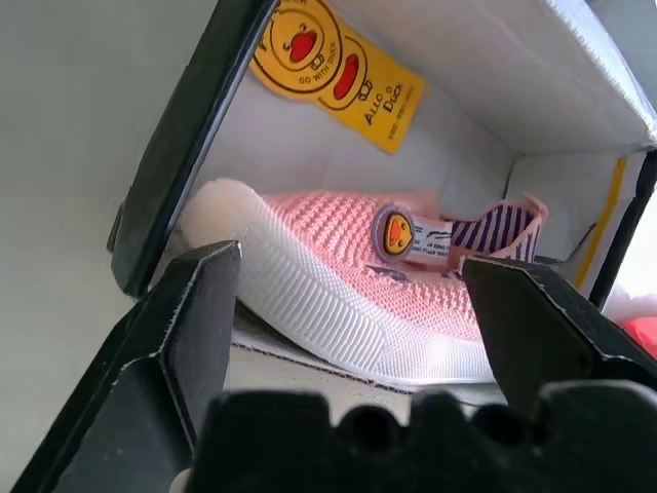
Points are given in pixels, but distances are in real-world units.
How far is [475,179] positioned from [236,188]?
16.2cm

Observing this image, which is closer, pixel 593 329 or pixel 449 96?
pixel 593 329

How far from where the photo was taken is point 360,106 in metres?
0.18

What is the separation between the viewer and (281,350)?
0.11m

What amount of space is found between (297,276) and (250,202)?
0.072 feet

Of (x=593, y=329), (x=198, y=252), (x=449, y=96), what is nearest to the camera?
(x=593, y=329)

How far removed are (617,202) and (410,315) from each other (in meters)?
0.13

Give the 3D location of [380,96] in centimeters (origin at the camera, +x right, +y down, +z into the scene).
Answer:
(2.6, -6.8, 18.4)

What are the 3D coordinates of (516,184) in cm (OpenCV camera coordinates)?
(11.2, -3.6, 23.3)

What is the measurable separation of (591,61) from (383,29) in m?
0.08

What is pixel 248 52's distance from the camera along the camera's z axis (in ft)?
0.30

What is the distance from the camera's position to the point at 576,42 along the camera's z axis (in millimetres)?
144

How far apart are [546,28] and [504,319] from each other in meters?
0.12

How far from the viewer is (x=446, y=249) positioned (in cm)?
17.8

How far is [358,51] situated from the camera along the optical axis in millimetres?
175

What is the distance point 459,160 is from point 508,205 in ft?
0.16

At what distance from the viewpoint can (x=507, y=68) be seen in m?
0.17

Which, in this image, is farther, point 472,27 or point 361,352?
point 472,27

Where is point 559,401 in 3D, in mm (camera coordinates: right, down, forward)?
(31, 20, 53)

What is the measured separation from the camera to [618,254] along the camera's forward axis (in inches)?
7.03

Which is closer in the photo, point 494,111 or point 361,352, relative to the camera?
point 361,352

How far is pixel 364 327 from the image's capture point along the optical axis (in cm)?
11.1

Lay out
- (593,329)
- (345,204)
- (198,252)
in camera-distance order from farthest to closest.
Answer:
1. (345,204)
2. (198,252)
3. (593,329)
